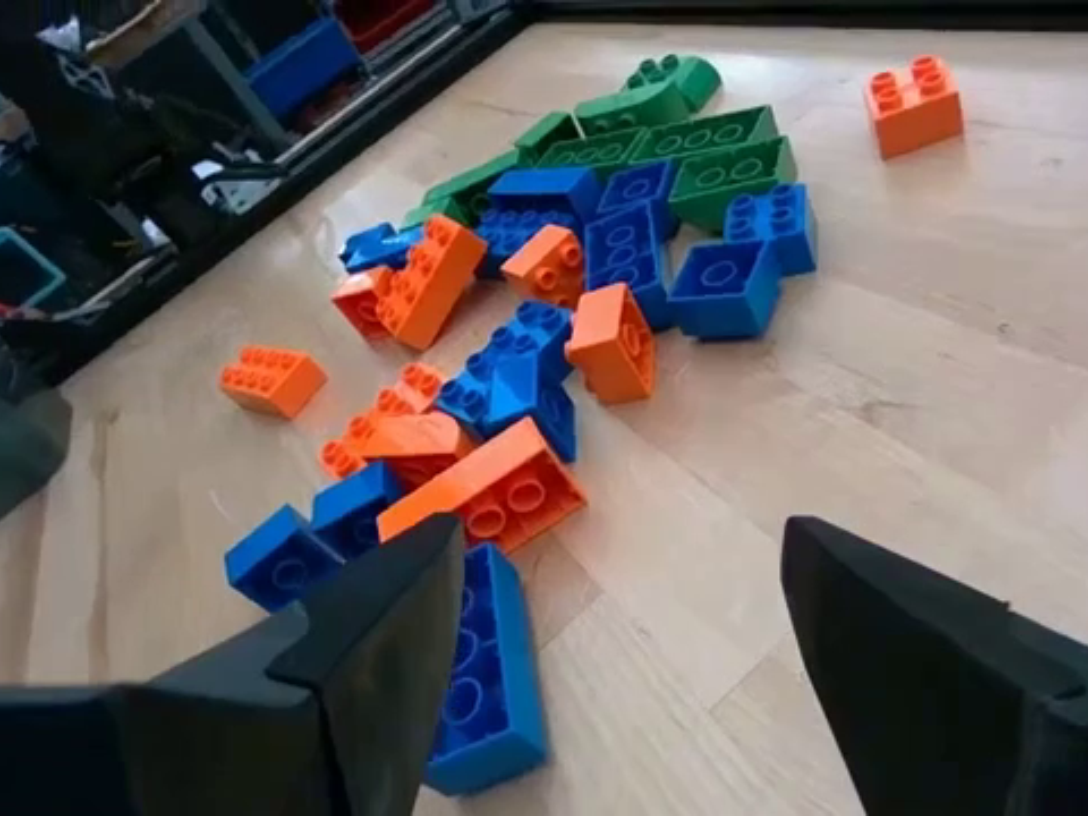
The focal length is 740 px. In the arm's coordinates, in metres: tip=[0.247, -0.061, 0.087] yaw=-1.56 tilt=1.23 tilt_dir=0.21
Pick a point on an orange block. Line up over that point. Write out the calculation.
Orange block: at (914, 103)
Going straight down, the gripper lands at: (823, 771)
Error right in the picture ≈ 0.103 m
Error up in the picture ≈ 0.232 m
Picture right, in the arm's axes = (cos(yaw), sin(yaw)) = (cos(-1.56), sin(-1.56)) = (0.011, -1.000)
Picture up, in the arm's axes = (-sin(yaw), cos(yaw)) = (1.000, 0.011)
Move = error right × picture right + error up × picture up = 0.103 × (0.011, -1.000) + 0.232 × (1.000, 0.011) = (0.233, -0.100) m
Goal = tip + move = (0.247, -0.061) + (0.233, -0.100) = (0.480, -0.161) m
Length of the move = √(0.233² + (-0.100)²) = 0.254 m
Lined up before the move (within 0.02 m)? 0.254 ≥ 0.02, so no
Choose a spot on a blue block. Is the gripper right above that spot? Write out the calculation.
Blue block: at (728, 279)
Going straight down, the gripper lands at: (823, 771)
Error right in the picture ≈ 0.014 m (measured parallel to the ground, though from here the point appears left of the landing spot)
Error up in the picture ≈ 0.163 m
Picture right, in the arm's axes = (cos(yaw), sin(yaw)) = (cos(-1.56), sin(-1.56)) = (0.011, -1.000)
Picture up, in the arm's axes = (-sin(yaw), cos(yaw)) = (1.000, 0.011)
Move = error right × picture right + error up × picture up = 0.014 × (0.011, -1.000) + 0.163 × (1.000, 0.011) = (0.163, -0.012) m
Goal = tip + move = (0.247, -0.061) + (0.163, -0.012) = (0.410, -0.073) m
Length of the move = √(0.163² + (-0.012)²) = 0.163 m
Lined up (within 0.02 m)? 0.163 ≥ 0.02, so no
